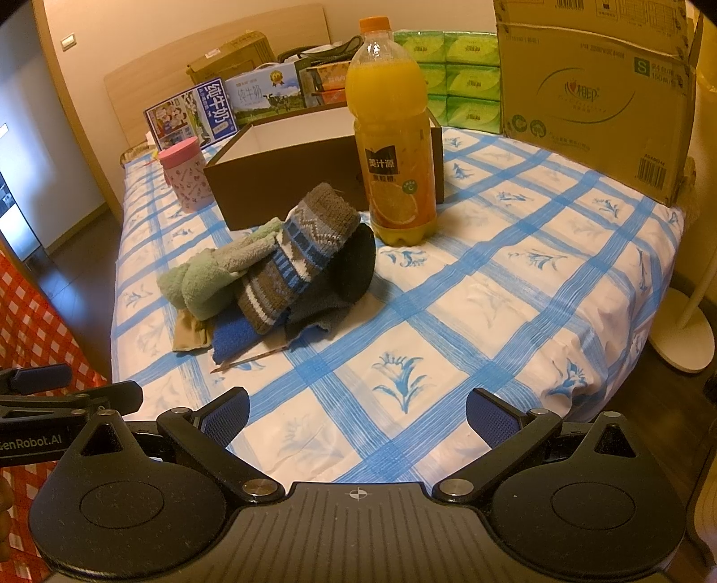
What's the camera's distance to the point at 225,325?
Around 32.5 cm.

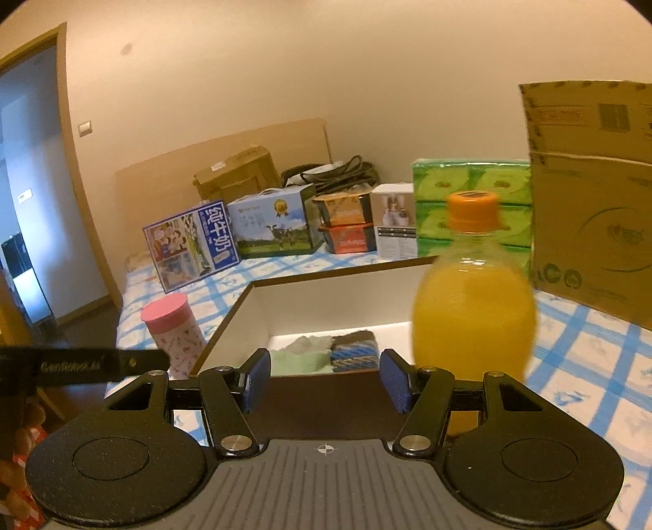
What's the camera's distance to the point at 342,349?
Around 44.3 cm.

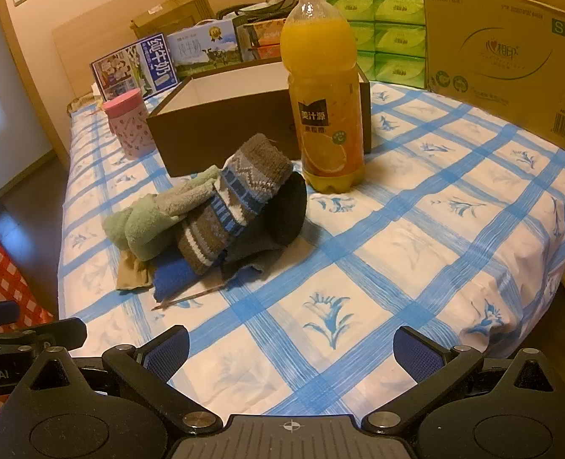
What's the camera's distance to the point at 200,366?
Around 26.0 cm.

